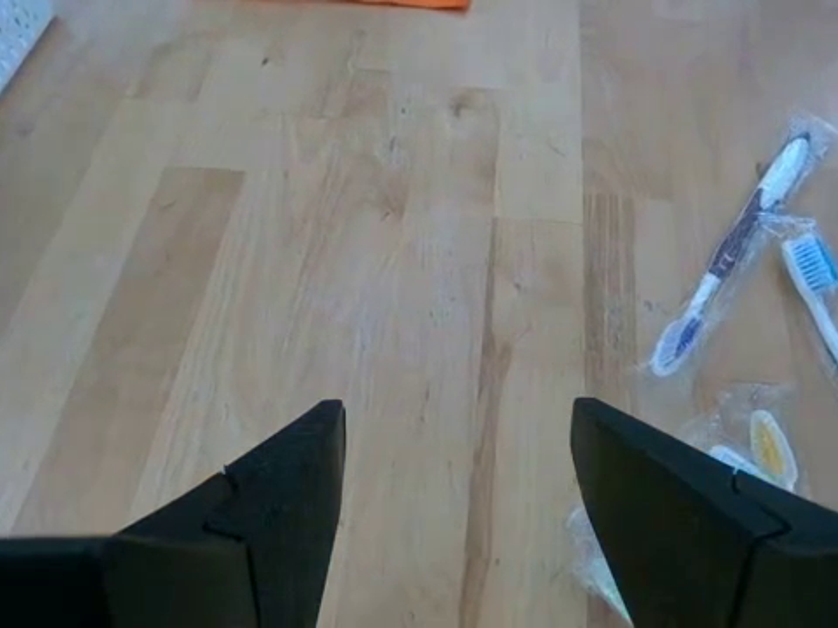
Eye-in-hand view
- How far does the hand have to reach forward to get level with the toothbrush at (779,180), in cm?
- 20.5 centimeters
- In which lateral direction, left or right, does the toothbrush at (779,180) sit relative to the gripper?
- right
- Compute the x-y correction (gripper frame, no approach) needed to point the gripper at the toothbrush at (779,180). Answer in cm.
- right 18.7 centimeters, up 2.4 centimeters
